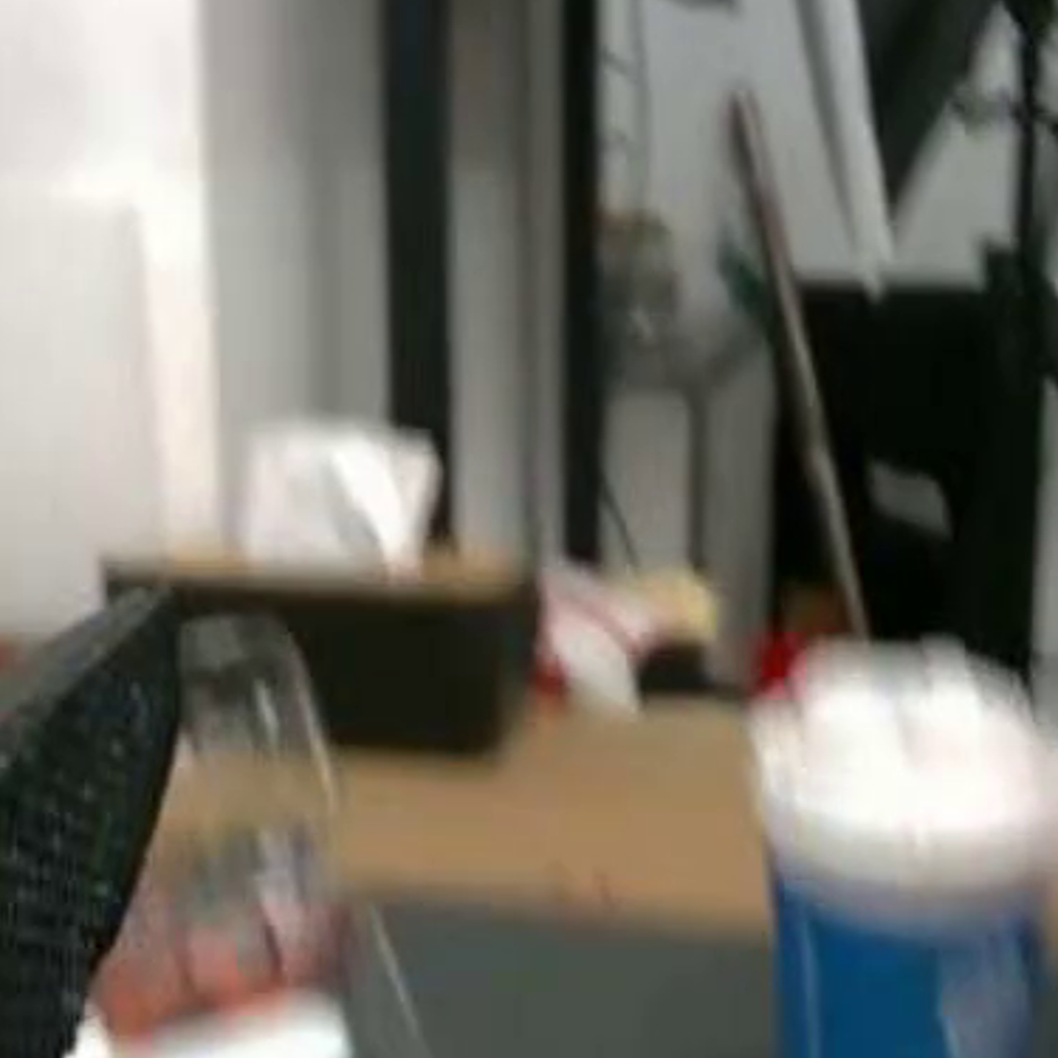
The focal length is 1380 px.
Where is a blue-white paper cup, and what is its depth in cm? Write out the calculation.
Location: (912, 780)
Endpoints: (777, 997), (1045, 979)
Size in pixels = √((1045 − 777)² + (997 − 979)²) = 269 px
Real size ≈ 7.3 cm
Distance from the camera = focal length × real size ÷ size in pixels = 1380 × 7.3 ÷ 269 = 37.4 cm
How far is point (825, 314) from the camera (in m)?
2.844
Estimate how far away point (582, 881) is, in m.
0.641
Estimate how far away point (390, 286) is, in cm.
97.4
